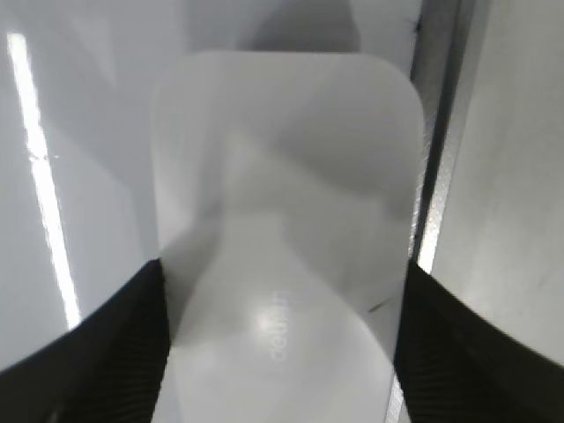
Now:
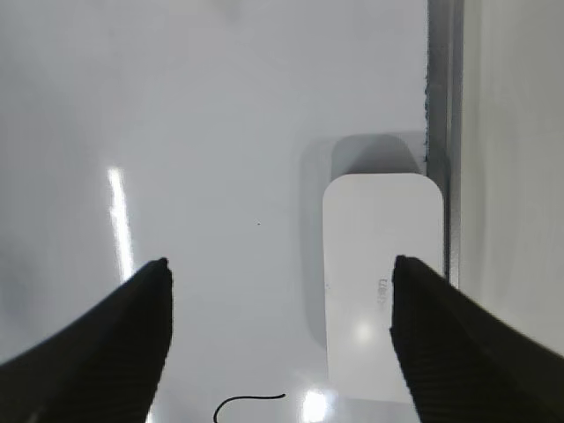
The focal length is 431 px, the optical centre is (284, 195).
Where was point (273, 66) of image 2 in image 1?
out of view
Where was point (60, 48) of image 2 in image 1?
out of view
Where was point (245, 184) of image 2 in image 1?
[60, 49]
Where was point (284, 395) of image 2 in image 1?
hidden
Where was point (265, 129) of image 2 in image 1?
out of view
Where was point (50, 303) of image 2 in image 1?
out of view
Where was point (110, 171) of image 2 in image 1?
out of view
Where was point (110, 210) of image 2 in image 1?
out of view
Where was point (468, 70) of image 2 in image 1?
out of view
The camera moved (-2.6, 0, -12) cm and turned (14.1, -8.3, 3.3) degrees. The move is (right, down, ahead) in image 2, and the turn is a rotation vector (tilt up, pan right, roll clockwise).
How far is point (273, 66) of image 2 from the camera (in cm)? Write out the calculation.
Match in image 1: out of view, so can't triangulate
Estimated depth ≈ 25.2 cm
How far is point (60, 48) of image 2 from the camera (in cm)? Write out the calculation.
Match in image 1: out of view, so can't triangulate
Estimated depth ≈ 27.6 cm
